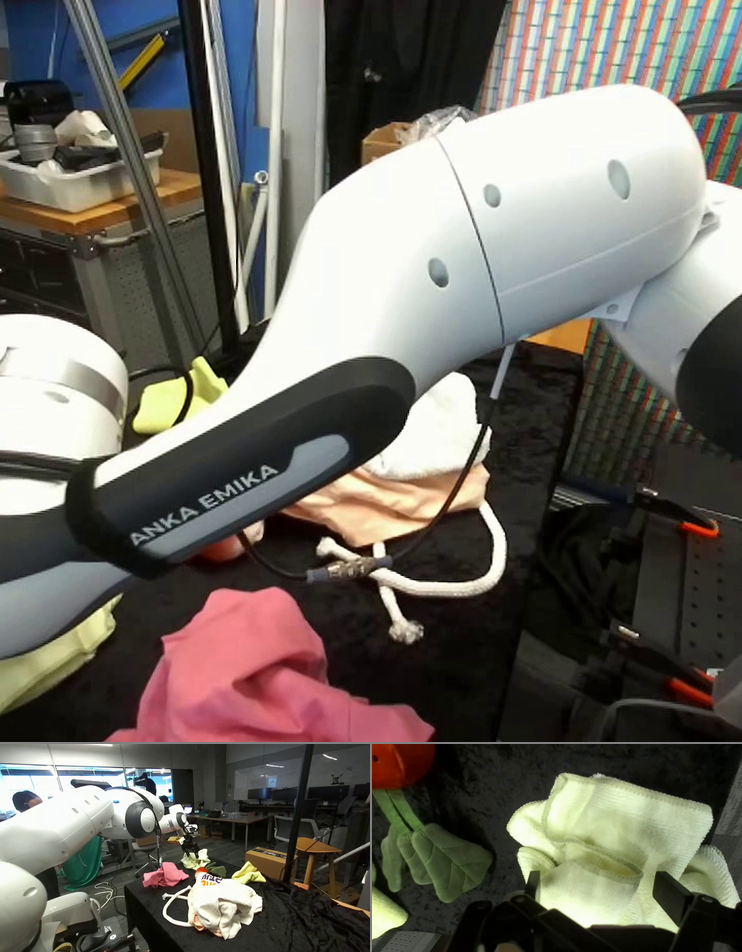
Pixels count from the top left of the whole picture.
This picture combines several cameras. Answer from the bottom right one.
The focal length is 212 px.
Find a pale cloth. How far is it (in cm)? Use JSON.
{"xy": [620, 810], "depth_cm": 16.0}
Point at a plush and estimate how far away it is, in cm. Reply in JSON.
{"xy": [450, 858], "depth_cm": 19.5}
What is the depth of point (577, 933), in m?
0.08
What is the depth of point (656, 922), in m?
0.18
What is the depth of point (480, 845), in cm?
21.9
